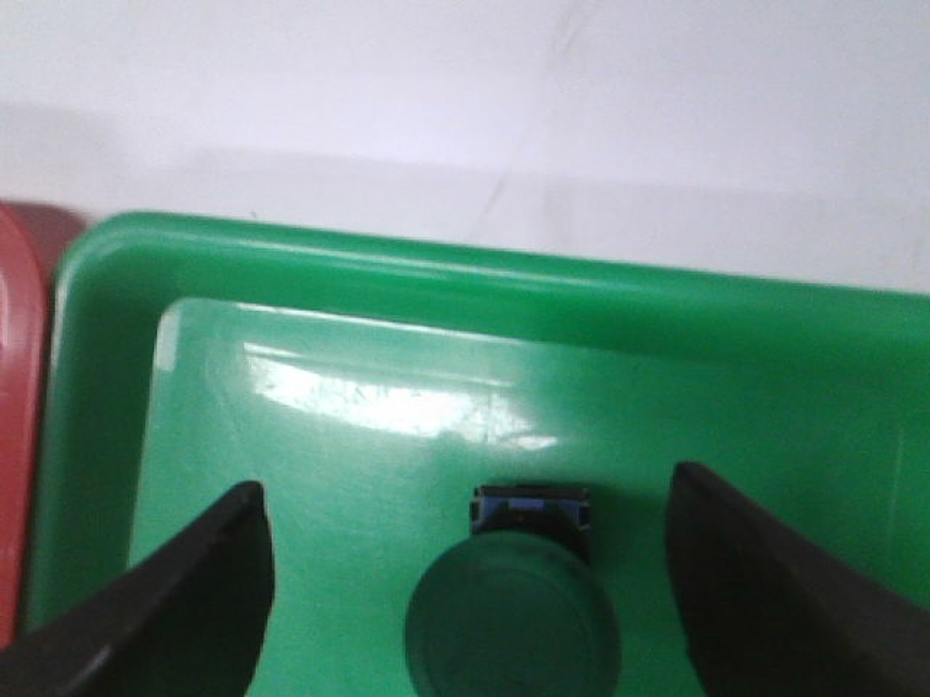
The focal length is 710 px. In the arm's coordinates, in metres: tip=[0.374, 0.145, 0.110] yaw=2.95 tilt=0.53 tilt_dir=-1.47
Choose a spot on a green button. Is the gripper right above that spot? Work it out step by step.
Green button: pixel (512, 617)
Where the gripper would land: (518, 496)
Error right in the picture ≈ 0.003 m
Error up in the picture ≈ -0.017 m
Picture right, in the arm's axes = (cos(yaw), sin(yaw)) = (cos(2.95), sin(2.95)) = (-0.982, 0.190)
Picture up, in the arm's axes = (-sin(yaw), cos(yaw)) = (-0.190, -0.982)
Move = error right · picture right + error up · picture up = 0.003 · (-0.982, 0.190) + (-0.017) · (-0.190, -0.982) = (0.000, 0.017) m
Goal = tip + move = (0.374, 0.145) + (0.000, 0.017) = (0.374, 0.162) m
Distance to move = √(0.000² + 0.017²) = 0.017 m
Lined up (within 0.02 m)? 0.017 < 0.02, so yes
